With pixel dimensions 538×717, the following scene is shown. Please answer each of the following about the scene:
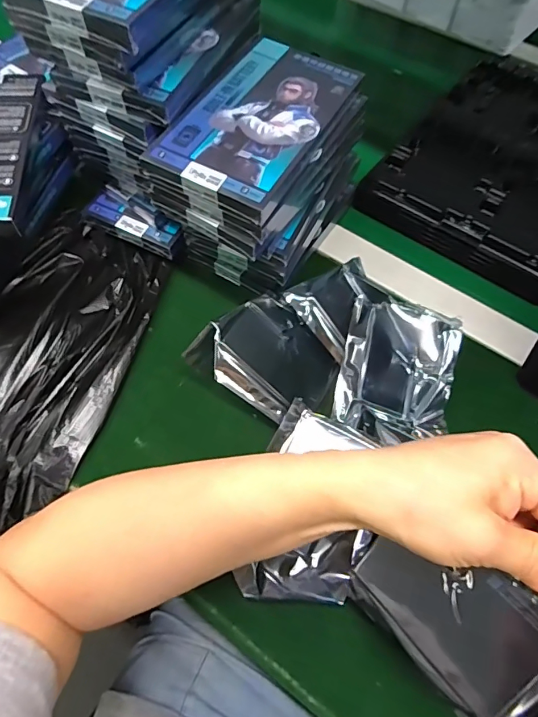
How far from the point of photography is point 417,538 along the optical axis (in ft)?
0.68

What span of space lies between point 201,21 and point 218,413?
0.982 feet

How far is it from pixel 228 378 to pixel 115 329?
117mm

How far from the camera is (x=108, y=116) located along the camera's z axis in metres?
0.34

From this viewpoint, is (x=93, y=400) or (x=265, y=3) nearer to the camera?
(x=93, y=400)

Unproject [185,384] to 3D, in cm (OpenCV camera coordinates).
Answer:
(-7.0, 2.2, 37.9)

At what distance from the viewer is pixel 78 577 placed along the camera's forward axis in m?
0.24

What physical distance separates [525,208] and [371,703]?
45.6 centimetres

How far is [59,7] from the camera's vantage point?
0.28 metres

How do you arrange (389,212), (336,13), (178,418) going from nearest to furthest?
1. (178,418)
2. (389,212)
3. (336,13)

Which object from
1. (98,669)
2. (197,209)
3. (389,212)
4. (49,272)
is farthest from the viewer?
(98,669)

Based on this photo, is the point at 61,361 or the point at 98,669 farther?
the point at 98,669

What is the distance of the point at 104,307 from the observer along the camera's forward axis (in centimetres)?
40.4

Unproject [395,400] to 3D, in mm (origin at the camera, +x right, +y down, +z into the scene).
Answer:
(102, 34, 366)

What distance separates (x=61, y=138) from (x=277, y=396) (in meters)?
0.28

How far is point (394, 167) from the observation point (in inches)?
18.88

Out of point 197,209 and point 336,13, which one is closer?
point 197,209

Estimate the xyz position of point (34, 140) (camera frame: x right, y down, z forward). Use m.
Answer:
(-0.184, -0.172, 0.356)

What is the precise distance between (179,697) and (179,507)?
35.3 cm

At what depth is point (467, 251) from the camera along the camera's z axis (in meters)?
0.44

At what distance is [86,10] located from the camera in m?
0.27

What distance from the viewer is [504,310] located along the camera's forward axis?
17.70 inches

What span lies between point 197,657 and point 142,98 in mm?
541
